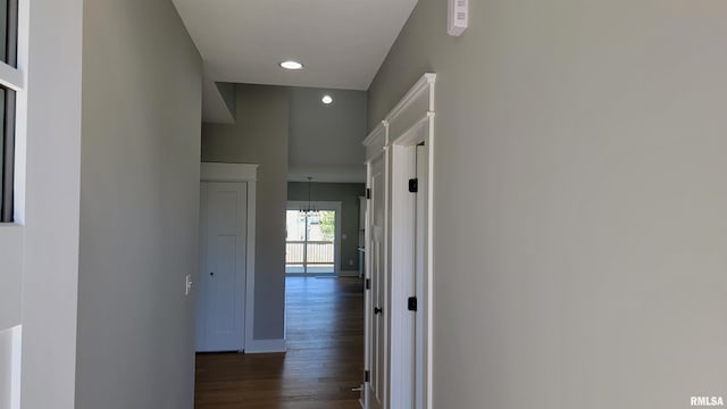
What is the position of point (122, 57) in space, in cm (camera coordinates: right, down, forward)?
(-85, -52, 158)

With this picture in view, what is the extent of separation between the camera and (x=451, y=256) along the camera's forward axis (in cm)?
167

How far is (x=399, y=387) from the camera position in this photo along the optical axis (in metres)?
2.70

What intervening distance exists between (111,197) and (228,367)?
3.57 m

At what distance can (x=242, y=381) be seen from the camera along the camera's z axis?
4227mm

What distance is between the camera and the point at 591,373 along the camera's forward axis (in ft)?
2.97

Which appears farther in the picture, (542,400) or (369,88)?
(369,88)

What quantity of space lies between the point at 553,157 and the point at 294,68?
8.15 ft

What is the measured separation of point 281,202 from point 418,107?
11.2 ft

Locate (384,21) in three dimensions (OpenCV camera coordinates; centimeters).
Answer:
(11, -97, 238)

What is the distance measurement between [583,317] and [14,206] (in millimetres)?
1017

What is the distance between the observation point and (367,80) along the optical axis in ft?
11.3

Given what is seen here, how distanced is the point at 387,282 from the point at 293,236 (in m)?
10.8

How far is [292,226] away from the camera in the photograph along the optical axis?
13.4m

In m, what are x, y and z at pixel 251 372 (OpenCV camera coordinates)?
(-1.11, 1.67, 4.47)

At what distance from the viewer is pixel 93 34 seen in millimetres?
1350

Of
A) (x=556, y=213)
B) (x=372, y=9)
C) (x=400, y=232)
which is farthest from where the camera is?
(x=400, y=232)

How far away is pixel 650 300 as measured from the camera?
762 mm

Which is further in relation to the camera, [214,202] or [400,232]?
[214,202]

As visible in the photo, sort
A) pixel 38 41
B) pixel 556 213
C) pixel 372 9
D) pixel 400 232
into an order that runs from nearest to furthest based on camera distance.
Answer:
pixel 38 41
pixel 556 213
pixel 372 9
pixel 400 232

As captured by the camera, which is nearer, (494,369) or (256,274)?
(494,369)

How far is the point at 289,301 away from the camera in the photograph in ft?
28.3

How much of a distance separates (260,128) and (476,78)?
403 centimetres
